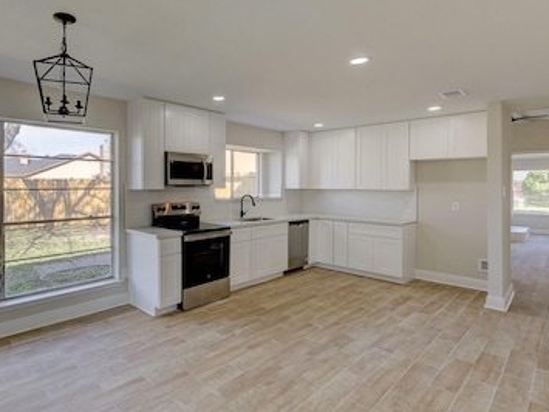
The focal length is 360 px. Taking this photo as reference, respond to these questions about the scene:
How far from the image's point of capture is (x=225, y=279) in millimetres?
4595

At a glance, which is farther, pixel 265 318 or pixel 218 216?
pixel 218 216

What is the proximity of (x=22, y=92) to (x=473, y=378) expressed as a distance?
14.9 ft

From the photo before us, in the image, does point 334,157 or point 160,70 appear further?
point 334,157

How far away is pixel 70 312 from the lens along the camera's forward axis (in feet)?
11.4

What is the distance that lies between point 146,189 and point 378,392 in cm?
299

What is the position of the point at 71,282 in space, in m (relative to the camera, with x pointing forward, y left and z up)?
(3.61, 2.27, -0.86)

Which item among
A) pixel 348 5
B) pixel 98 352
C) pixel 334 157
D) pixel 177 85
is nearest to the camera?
pixel 348 5

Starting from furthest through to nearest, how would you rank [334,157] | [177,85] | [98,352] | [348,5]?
[334,157], [177,85], [98,352], [348,5]

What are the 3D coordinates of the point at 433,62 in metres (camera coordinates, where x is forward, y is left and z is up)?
(3.20, -1.20, 1.16)

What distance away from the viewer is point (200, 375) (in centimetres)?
273

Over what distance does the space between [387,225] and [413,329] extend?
2.04 m

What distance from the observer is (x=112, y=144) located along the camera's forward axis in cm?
391

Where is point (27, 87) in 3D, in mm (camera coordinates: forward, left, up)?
(3003, 2450, 1178)

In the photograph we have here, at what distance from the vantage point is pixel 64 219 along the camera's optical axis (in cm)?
347

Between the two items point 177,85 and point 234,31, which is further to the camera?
point 177,85

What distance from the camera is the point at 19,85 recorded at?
9.67 feet

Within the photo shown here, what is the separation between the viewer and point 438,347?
369cm

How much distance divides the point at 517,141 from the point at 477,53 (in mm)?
7040

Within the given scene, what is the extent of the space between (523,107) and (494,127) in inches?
19.4

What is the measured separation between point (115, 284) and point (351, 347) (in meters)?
2.56

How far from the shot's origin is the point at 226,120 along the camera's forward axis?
530cm

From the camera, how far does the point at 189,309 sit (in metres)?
4.10
